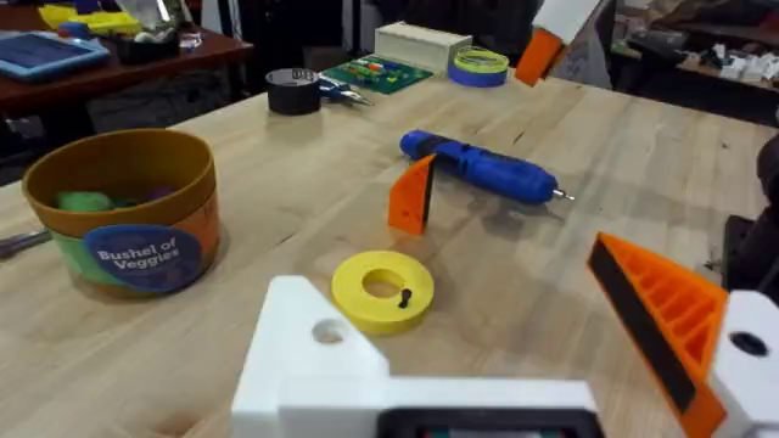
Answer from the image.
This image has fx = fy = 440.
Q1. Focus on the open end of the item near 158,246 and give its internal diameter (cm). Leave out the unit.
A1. 13.8

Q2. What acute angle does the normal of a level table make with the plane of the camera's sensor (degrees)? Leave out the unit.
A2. 35

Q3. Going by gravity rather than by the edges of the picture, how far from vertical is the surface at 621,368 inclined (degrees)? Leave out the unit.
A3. 90

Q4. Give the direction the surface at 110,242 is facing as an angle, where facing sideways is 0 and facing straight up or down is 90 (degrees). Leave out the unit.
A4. 5

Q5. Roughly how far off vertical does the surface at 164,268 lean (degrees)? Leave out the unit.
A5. 9

